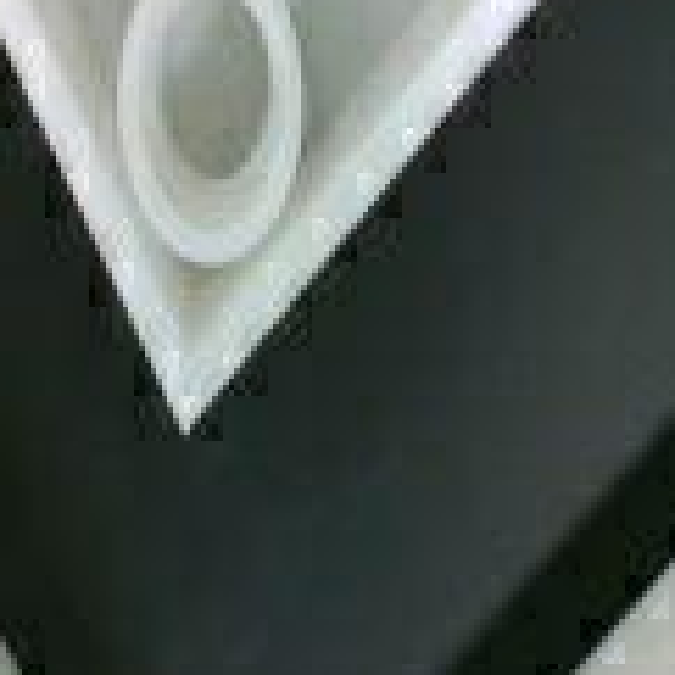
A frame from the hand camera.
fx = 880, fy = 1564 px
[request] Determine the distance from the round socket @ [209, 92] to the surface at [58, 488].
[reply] 6.1 cm
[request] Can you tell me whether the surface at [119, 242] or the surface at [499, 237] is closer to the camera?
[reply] the surface at [119, 242]
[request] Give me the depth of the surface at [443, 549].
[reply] 20.5 cm
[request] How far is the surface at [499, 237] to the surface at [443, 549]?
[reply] 4.3 cm
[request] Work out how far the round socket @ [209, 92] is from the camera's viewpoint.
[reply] 17.8 cm
